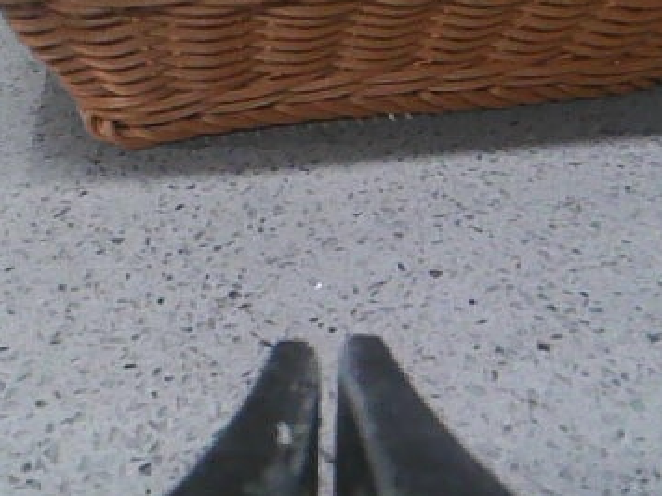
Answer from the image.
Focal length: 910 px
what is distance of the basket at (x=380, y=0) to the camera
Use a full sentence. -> From the lens, the basket at (x=380, y=0) is about 20.4 cm away.
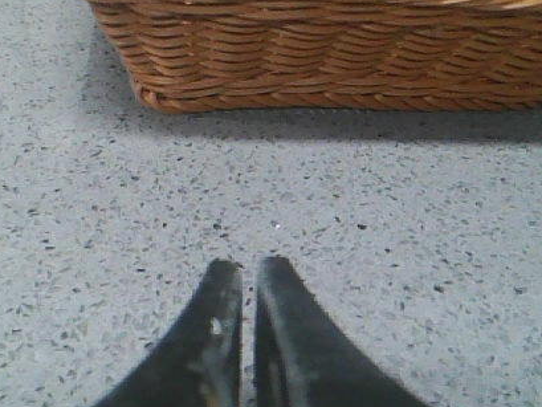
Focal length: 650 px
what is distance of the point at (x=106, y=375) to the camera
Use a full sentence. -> From the lens, the point at (x=106, y=375) is about 15.2 cm away.
